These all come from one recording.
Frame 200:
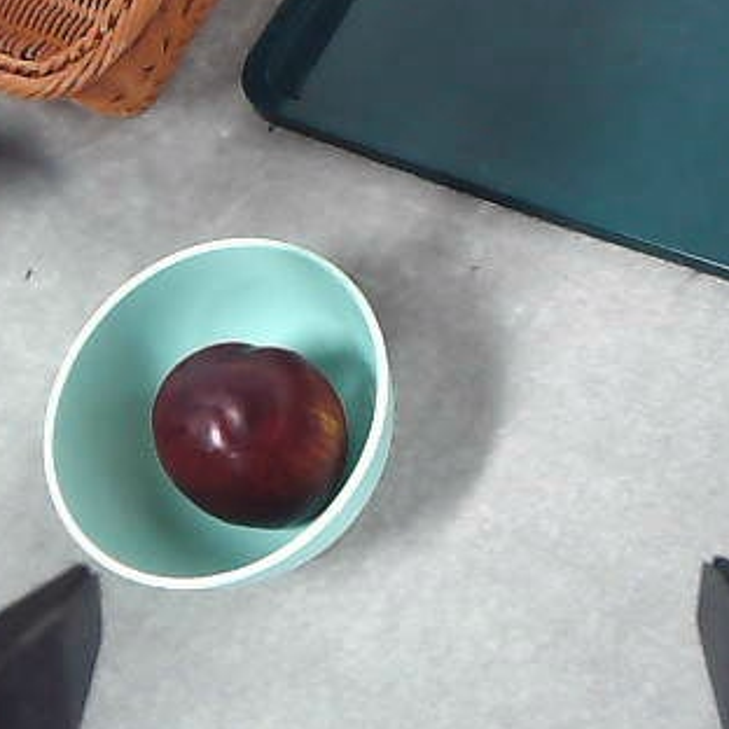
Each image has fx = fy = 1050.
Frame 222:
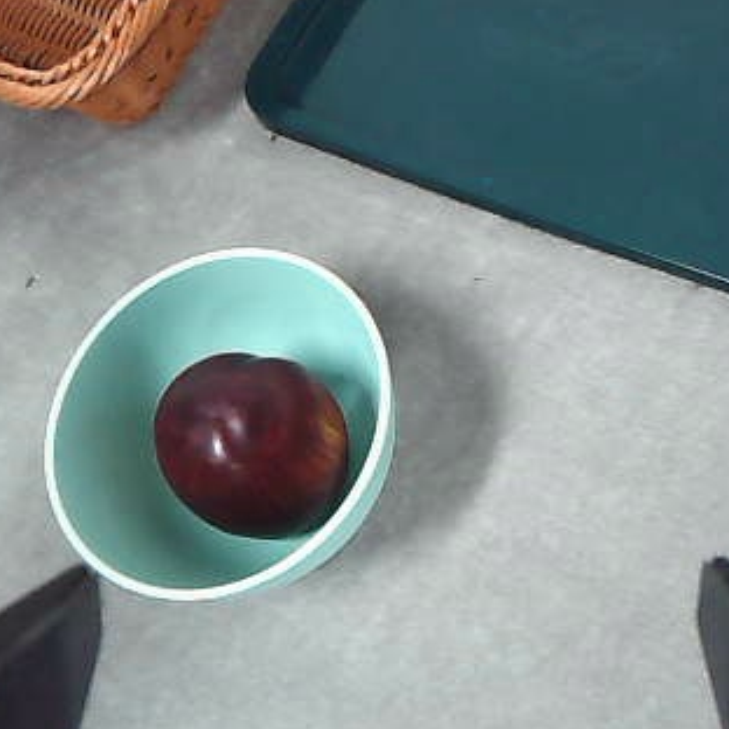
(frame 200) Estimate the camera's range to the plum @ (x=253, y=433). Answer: Roughly 326mm
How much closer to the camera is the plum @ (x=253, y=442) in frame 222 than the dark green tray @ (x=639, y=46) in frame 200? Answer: 86mm
